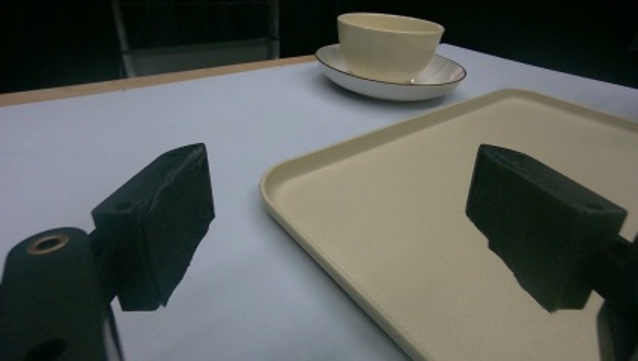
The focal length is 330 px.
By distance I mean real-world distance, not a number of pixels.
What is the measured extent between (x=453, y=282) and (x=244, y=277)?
0.336 ft

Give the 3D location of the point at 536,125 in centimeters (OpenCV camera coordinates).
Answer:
(22.6, -5.7, 33.7)

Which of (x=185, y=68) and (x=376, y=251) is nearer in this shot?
(x=376, y=251)

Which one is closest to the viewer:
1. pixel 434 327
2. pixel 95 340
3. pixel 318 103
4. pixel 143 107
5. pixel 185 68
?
pixel 95 340

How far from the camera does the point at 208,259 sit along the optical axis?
0.163 m

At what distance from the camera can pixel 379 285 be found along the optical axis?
155 millimetres

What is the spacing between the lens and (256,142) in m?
0.268

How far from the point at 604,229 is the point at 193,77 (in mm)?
475

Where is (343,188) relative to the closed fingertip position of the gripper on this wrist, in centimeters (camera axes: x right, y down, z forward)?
(1.2, 1.0, 11.0)

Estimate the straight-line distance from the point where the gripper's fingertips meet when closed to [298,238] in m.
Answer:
0.069

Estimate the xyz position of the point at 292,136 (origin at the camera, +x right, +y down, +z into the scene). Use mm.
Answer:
(-23, -38, 282)

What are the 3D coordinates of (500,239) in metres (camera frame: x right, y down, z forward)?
(0.050, 0.016, 0.090)

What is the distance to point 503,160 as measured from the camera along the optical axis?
90 millimetres

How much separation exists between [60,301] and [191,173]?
40 mm

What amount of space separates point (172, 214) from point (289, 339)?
8.3cm

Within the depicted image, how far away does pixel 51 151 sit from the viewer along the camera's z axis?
9.15 inches

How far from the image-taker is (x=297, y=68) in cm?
45.2

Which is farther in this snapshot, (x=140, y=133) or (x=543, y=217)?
(x=140, y=133)

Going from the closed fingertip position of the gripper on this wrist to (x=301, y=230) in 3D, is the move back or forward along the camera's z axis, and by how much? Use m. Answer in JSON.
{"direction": "forward", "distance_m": 0.060}

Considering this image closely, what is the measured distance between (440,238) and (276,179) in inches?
4.18

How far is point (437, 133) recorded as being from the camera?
0.301m

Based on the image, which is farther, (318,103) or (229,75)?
(229,75)

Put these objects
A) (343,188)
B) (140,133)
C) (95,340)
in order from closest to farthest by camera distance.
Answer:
(95,340), (343,188), (140,133)

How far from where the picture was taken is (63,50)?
1298 millimetres

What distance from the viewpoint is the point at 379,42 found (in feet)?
1.098

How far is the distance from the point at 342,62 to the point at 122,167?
300mm

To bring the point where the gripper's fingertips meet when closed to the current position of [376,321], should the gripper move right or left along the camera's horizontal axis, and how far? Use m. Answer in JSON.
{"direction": "right", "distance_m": 0.019}
